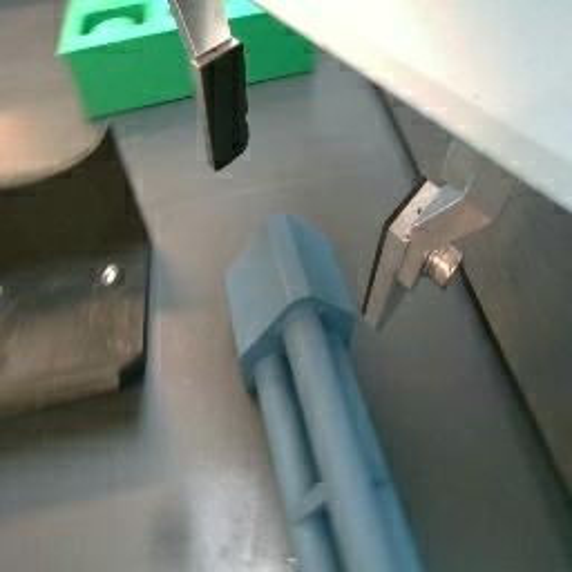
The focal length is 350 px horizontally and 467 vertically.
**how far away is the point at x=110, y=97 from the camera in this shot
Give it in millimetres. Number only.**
327

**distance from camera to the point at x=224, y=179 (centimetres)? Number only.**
28.5

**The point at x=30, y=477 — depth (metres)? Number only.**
0.182

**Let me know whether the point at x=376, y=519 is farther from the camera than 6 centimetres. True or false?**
True.

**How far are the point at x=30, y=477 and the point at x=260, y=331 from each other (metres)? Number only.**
0.137

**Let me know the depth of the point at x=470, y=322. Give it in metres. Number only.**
0.214

